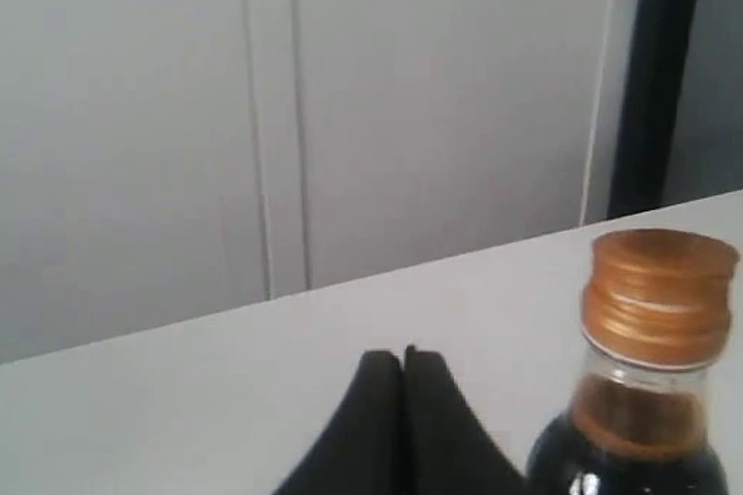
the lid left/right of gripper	Right
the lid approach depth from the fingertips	8 centimeters
